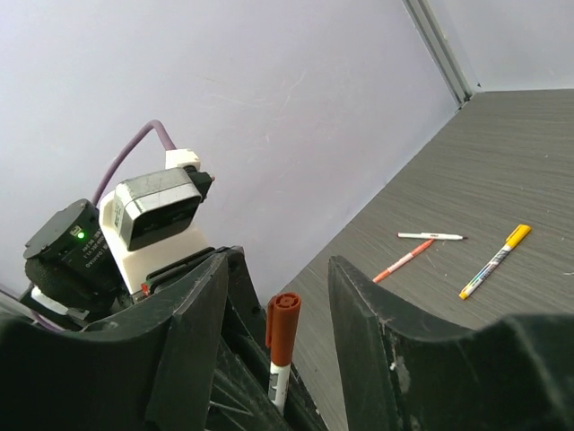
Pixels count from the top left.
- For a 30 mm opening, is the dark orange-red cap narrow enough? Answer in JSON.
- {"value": true}
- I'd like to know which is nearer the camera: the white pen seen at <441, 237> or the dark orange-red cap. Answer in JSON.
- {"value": "dark orange-red cap"}
